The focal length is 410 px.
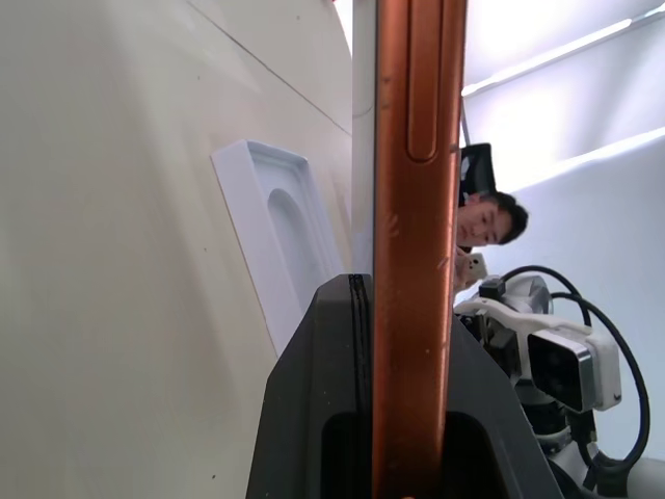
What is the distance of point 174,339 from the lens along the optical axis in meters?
0.147

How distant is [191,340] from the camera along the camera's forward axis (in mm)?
156

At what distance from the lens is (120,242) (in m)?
0.139

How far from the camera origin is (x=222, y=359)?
169mm

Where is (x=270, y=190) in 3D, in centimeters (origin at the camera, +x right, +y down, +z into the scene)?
(-3.8, -3.8, 25.1)

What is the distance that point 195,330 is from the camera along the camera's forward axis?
160 mm

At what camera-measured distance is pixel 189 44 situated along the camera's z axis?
0.228 metres

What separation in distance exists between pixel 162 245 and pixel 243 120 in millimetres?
132

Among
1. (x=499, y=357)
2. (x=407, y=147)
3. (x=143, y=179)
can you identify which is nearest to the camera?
(x=407, y=147)

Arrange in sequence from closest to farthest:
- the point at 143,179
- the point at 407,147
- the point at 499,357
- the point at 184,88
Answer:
the point at 407,147 → the point at 143,179 → the point at 184,88 → the point at 499,357

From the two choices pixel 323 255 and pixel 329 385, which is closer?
pixel 329 385

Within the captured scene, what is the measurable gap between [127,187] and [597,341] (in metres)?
0.258

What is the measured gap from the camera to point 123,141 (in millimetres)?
156

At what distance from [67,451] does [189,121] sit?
15.6cm

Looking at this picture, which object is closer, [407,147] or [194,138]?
[407,147]

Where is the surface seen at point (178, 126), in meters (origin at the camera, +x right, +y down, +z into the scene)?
(-0.074, -0.060, 0.193)

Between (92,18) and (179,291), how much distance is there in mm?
117

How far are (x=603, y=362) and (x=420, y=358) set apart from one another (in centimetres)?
23.2

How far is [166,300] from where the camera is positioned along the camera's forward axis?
0.151 metres

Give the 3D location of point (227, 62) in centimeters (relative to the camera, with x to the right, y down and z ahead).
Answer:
(-7.0, -12.4, 26.5)

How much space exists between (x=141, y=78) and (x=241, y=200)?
7.1 cm

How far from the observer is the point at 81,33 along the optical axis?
154mm

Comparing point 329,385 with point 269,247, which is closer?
point 329,385
